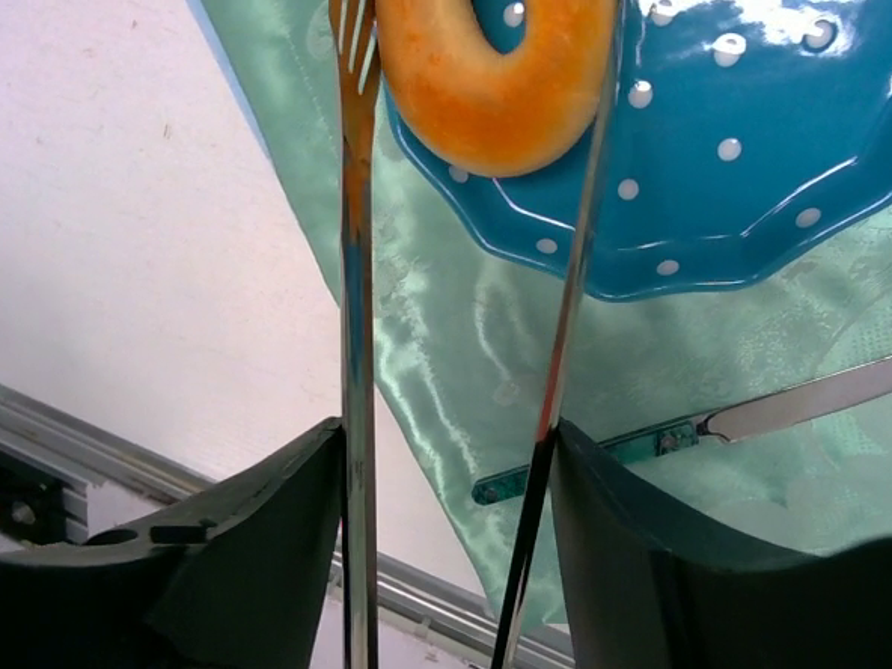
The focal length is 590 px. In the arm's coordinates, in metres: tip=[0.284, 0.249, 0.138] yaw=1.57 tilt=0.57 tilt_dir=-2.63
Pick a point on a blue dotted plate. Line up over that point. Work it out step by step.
Blue dotted plate: at (745, 195)
Going straight down, the gripper lands at: (540, 304)
Offset right in the image ≈ 0.072 m
Offset up in the image ≈ 0.050 m
Image right, in the arm's axes = (cos(yaw), sin(yaw)) = (cos(1.57), sin(1.57)) = (0.001, 1.000)
Image up, in the arm's axes = (-sin(yaw), cos(yaw)) = (-1.000, 0.001)
Move = offset right * image right + offset up * image up = 0.072 * (0.001, 1.000) + 0.050 * (-1.000, 0.001) = (-0.050, 0.072) m
Target = tip + move = (0.284, 0.249) + (-0.050, 0.072) = (0.234, 0.321) m
Distance to move = sqrt((-0.050)^2 + 0.072^2) = 0.088 m
Lined up to begin with (within 0.02 m)? 0.088 >= 0.02, so no
